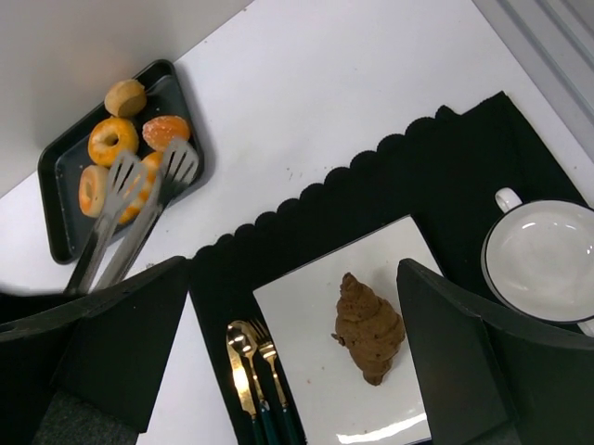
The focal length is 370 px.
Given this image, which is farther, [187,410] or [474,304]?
[187,410]

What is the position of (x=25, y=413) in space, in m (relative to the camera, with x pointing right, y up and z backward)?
(-0.052, -0.036, -0.067)

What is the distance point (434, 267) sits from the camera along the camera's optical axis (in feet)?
1.243

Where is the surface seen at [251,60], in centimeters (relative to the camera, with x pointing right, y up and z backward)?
(-8.2, 24.1, -54.8)

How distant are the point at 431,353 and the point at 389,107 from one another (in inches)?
15.30

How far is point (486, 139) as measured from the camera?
0.392 m

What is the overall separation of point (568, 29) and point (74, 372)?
516mm

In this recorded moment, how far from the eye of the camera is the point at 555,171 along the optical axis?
0.361 metres

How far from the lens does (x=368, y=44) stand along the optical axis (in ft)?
1.561

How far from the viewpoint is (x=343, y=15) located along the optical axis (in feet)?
1.635

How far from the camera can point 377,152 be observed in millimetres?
442

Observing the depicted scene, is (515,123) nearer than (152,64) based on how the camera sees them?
Yes

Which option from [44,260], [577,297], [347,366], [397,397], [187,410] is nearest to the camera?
[577,297]

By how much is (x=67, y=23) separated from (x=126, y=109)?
0.444 feet

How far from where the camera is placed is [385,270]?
401 millimetres

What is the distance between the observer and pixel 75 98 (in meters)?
0.605

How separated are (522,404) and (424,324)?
5.2 centimetres
